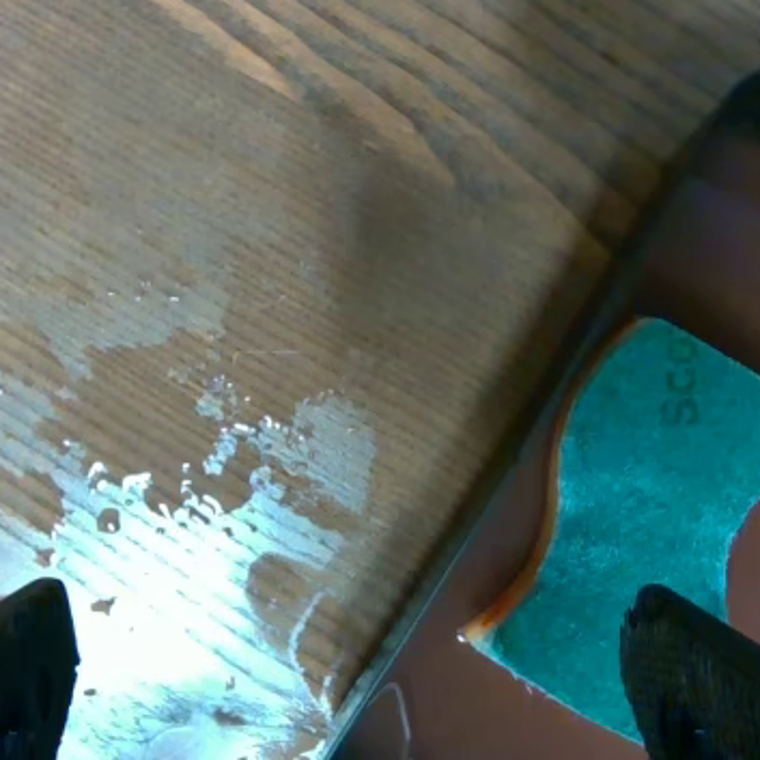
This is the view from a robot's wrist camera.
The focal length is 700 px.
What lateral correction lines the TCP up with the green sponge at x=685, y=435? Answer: right 10.0 cm
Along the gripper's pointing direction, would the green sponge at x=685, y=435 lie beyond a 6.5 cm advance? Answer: yes
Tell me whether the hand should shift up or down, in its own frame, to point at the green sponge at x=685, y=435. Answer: down
